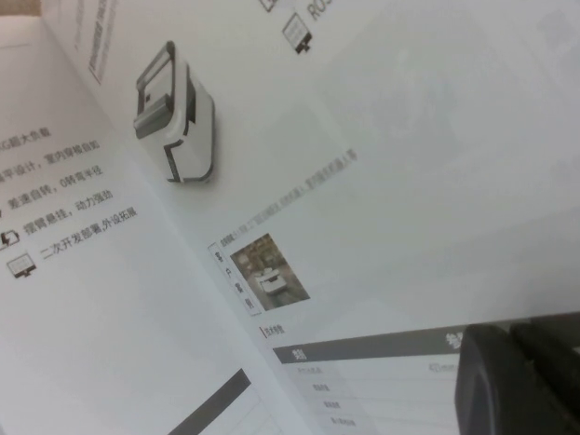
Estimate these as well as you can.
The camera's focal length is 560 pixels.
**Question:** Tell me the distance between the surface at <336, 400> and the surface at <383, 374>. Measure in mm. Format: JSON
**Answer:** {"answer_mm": 39}

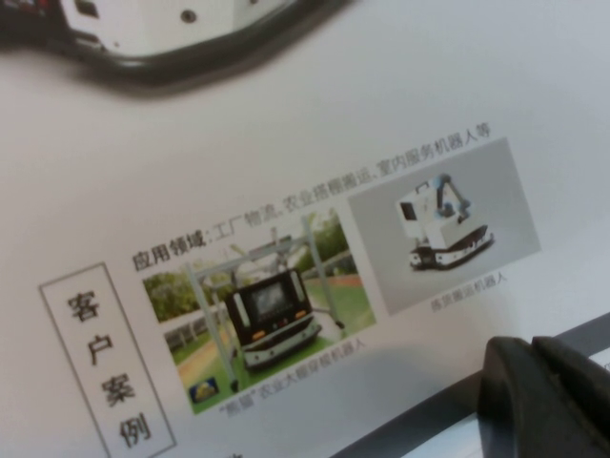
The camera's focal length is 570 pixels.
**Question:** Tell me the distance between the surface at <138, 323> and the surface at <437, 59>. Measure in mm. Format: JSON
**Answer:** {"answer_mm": 81}

